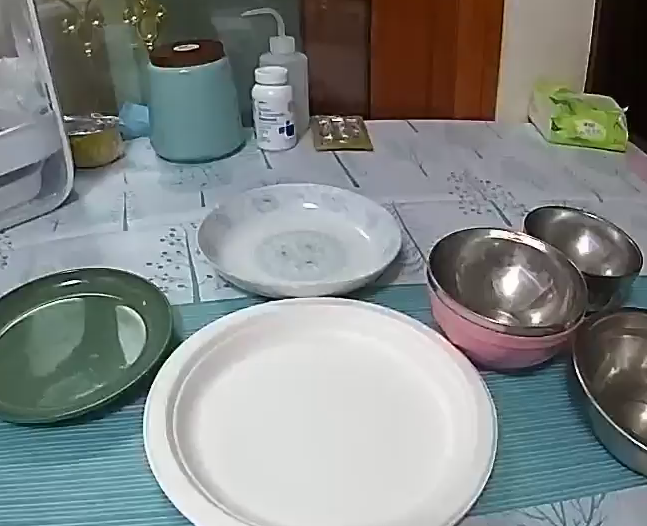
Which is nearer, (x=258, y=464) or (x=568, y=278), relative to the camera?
(x=258, y=464)

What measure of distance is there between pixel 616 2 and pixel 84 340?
11.185ft

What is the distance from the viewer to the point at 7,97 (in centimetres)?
57.0

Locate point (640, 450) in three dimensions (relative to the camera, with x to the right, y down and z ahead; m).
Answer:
(0.205, 0.103, 0.341)

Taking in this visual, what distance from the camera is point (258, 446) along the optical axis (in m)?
0.38

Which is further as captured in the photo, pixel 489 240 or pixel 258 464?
pixel 489 240

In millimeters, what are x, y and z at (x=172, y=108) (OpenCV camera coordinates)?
(-166, -184, 688)

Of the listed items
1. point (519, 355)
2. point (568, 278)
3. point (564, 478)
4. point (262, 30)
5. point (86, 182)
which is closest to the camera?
point (564, 478)

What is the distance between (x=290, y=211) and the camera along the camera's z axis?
60.8 cm

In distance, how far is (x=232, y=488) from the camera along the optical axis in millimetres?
349

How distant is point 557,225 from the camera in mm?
534

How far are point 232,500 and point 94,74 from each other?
66.6cm

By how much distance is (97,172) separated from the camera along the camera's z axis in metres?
0.72

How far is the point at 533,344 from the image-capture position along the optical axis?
1.300 ft

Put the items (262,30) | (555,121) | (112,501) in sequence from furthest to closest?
(555,121)
(262,30)
(112,501)

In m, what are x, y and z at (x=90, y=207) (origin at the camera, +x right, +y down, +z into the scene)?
(-0.249, -0.068, 0.641)

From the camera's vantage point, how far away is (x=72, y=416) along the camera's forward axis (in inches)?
14.71

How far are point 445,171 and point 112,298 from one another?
42.3cm

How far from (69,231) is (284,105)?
0.962 feet

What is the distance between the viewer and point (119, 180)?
2.284ft

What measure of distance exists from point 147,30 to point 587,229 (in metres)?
0.58

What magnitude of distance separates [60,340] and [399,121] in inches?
22.65

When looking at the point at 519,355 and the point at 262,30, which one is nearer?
the point at 519,355
